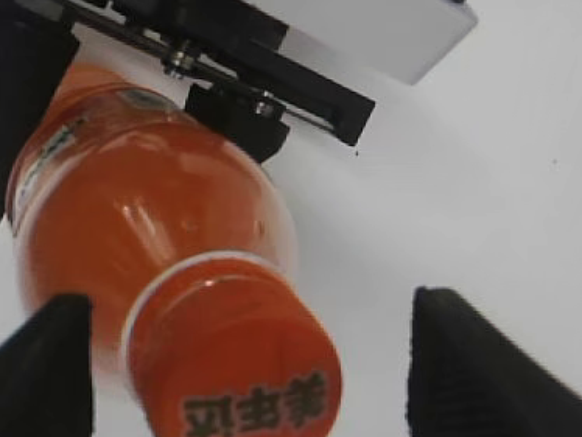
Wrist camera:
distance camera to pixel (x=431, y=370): 0.11 m
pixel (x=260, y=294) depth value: 0.11 m
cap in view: yes
